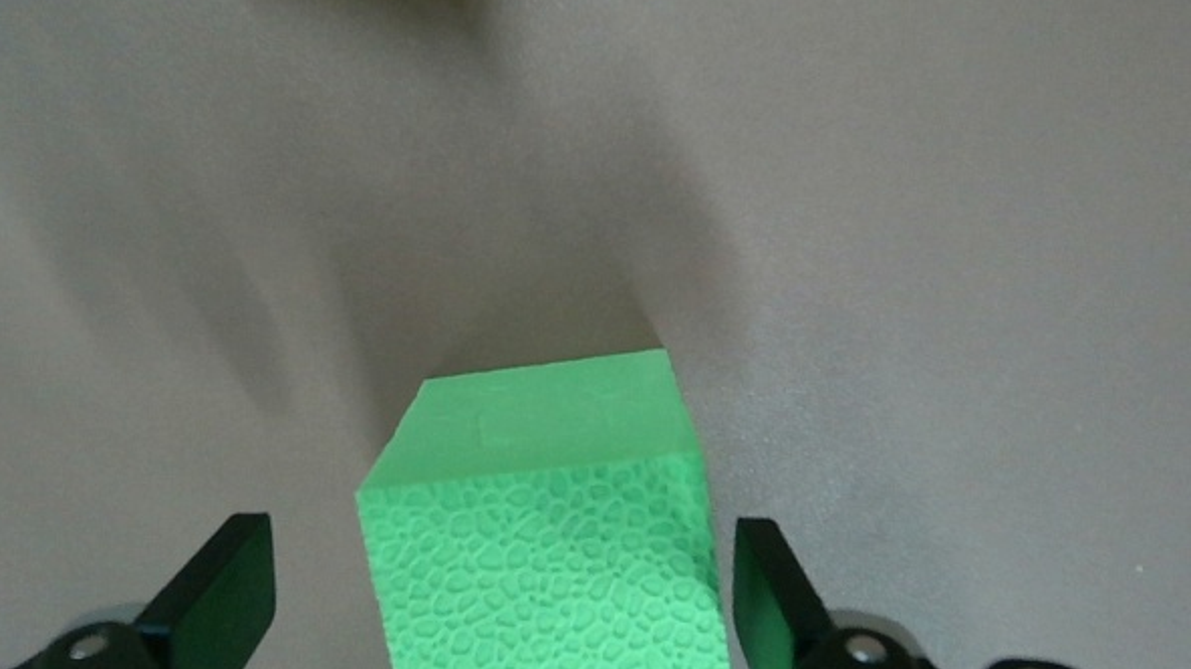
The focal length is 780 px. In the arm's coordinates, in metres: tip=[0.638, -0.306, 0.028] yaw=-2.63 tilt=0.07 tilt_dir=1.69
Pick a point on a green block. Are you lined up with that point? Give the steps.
Green block: at (541, 559)
Where the gripper would land: (503, 561)
Error right in the picture ≈ 0.010 m
Error up in the picture ≈ 0.017 m
Picture right, in the arm's axes = (cos(yaw), sin(yaw)) = (cos(-2.63), sin(-2.63)) = (-0.872, -0.490)
Picture up, in the arm's axes = (-sin(yaw), cos(yaw)) = (0.490, -0.872)
Move = error right × picture right + error up × picture up = 0.010 × (-0.872, -0.490) + 0.017 × (0.490, -0.872) = (0.000, -0.020) m
Target = tip + move = (0.638, -0.306) + (0.000, -0.020) = (0.638, -0.326) m
Distance to move = √(0.000² + (-0.020)²) = 0.02000 m
Lined up (within 0.02 m)? 0.02000 ≥ 0.02, so no
